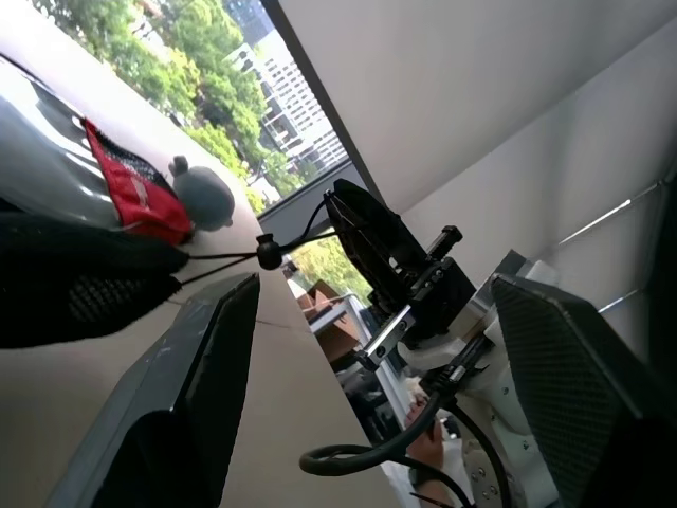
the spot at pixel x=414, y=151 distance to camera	89.9 cm
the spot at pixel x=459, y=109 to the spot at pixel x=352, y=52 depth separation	14.3 cm
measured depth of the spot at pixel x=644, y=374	6.3 cm
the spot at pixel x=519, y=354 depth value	9.2 cm
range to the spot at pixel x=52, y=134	32.8 cm
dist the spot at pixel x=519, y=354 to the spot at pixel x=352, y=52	72.7 cm
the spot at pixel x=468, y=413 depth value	26.5 cm
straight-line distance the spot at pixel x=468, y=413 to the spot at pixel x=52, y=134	37.1 cm
